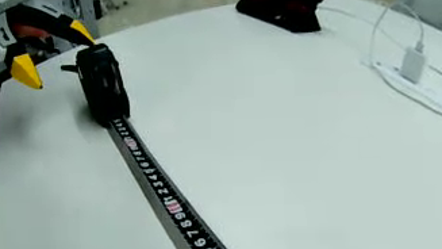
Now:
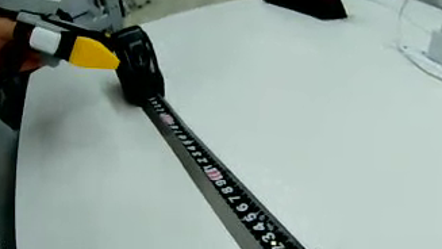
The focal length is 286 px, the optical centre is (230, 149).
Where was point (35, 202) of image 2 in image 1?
[5, 225]
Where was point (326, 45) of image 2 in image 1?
[296, 62]
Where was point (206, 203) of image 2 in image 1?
[166, 235]
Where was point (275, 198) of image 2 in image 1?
[233, 230]
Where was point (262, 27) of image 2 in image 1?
[233, 39]
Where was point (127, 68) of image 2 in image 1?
[93, 88]
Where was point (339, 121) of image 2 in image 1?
[304, 147]
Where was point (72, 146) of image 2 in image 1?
[39, 168]
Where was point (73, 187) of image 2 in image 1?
[40, 212]
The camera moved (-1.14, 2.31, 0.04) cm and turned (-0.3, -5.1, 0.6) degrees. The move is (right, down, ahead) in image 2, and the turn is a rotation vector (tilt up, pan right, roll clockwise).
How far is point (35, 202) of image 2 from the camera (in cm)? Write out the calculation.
Match in image 1: (5, 225)
Lens distortion: too large to triangulate
Depth by eye ~ 21.9 cm
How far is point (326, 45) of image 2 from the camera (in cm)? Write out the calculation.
Match in image 1: (296, 62)
Lens distortion: too large to triangulate
Depth by eye ~ 39.6 cm
